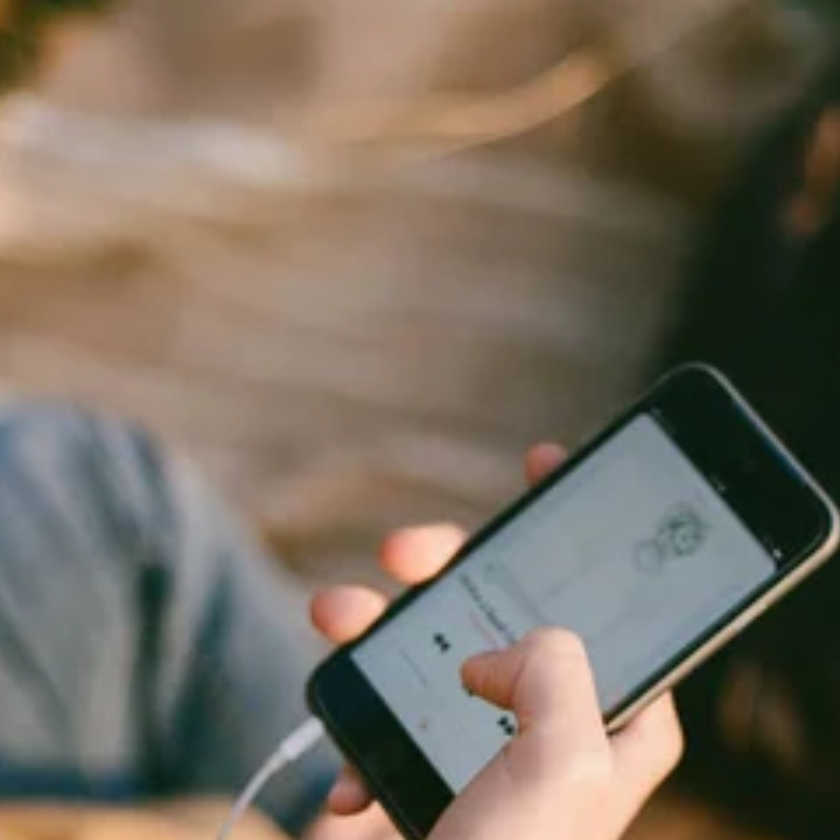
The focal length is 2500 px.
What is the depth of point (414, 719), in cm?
61.8
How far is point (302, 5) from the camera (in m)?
1.042
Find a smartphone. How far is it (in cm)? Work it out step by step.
Pixel: (589, 575)
Endpoints: (344, 750), (785, 449)
Size in pixels = sqrt((785 - 344)^2 + (750 - 449)^2) = 534 px
Physical size ≈ 13.4 cm
Distance from the camera = focal length * physical size / size in pixels = 2500 * 13.4 / 534 = 62.7 cm
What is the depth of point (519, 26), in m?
1.054
